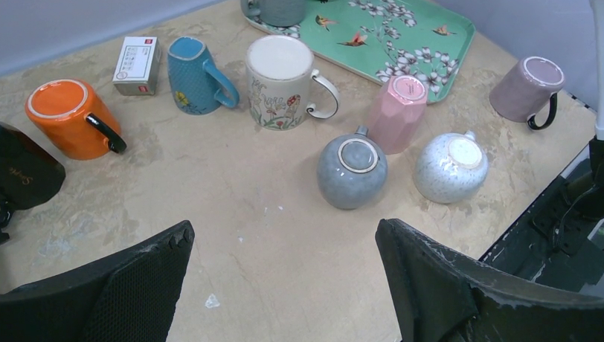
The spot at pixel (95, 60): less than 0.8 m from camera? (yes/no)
Yes.

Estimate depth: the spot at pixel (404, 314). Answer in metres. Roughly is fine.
About 0.13 m.

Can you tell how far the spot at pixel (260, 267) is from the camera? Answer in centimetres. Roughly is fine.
About 42 cm.

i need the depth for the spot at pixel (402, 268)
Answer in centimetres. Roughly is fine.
About 13 cm.

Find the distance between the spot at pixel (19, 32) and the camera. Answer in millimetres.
About 542 mm.

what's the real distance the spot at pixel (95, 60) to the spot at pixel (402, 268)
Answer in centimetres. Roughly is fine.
About 66 cm.

